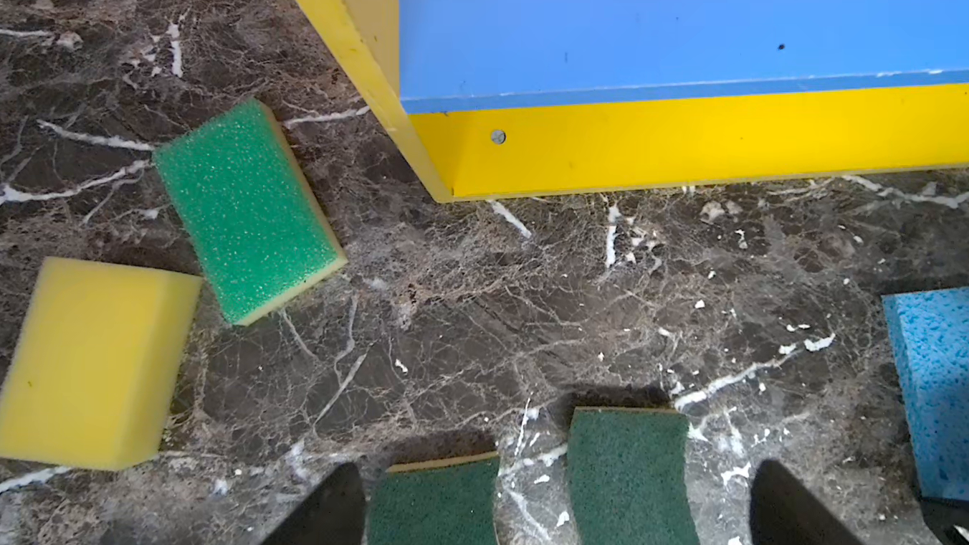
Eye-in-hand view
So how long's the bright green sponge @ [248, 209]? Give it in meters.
0.117
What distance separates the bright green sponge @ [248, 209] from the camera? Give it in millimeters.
292
